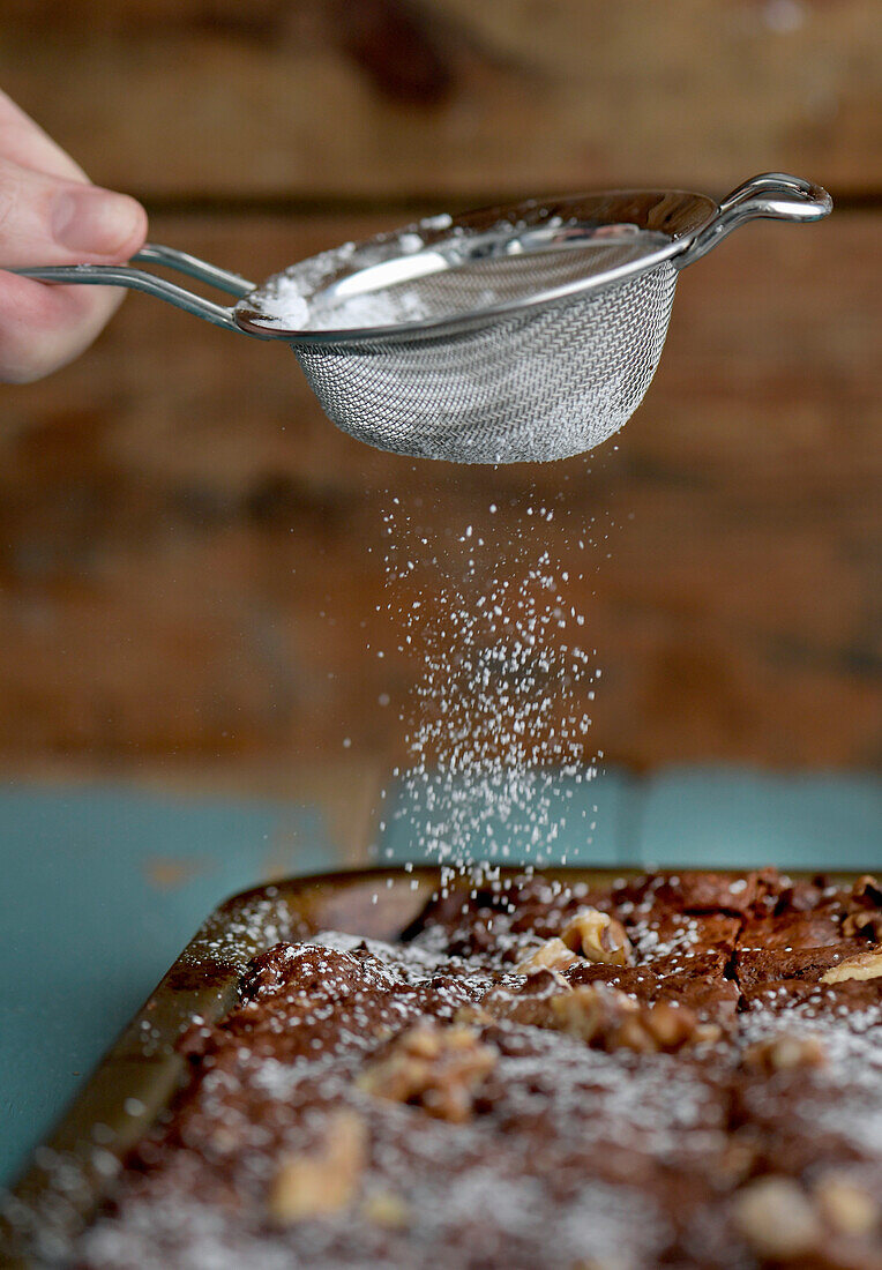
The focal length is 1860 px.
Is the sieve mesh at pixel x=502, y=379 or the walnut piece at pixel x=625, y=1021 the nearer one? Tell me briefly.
The walnut piece is closer.
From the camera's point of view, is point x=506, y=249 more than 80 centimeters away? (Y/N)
N
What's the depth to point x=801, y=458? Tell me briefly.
About 47.1 centimeters from the camera.
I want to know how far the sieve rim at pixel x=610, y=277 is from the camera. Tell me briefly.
The sieve rim at pixel x=610, y=277 sits about 29.3 centimeters away.
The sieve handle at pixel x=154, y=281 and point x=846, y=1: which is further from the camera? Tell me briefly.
Point x=846, y=1 lies farther out.
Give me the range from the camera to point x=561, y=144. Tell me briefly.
Roughly 44.8 centimeters from the viewpoint.
